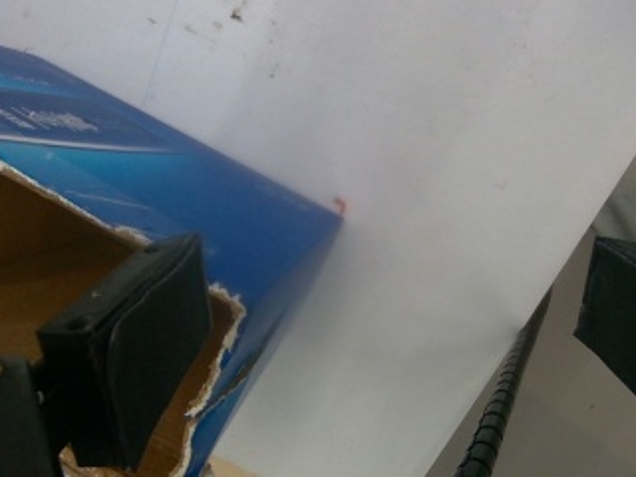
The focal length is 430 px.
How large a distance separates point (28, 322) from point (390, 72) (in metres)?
0.24

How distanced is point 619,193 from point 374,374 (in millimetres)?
267

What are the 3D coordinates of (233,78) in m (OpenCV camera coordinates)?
(-0.054, -0.104, 0.285)

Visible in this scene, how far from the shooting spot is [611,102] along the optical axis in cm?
23.8

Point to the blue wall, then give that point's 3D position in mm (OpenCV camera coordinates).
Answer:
[229, 213], at (-39, -11, 196)

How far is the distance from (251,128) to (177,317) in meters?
0.22

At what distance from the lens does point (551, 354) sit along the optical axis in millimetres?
916

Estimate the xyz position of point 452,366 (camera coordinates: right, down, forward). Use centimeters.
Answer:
(9.3, 8.9, 29.2)

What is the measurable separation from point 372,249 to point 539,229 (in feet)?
0.35

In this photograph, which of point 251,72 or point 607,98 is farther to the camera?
point 251,72

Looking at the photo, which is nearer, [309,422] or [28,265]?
[28,265]

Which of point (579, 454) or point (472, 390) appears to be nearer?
point (472, 390)

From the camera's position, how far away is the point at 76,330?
0.201 ft

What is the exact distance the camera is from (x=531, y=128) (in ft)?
0.82

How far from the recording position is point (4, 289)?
9.08 inches

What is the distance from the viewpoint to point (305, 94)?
0.909 ft

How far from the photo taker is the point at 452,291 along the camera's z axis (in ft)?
0.92

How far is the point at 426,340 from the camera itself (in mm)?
292
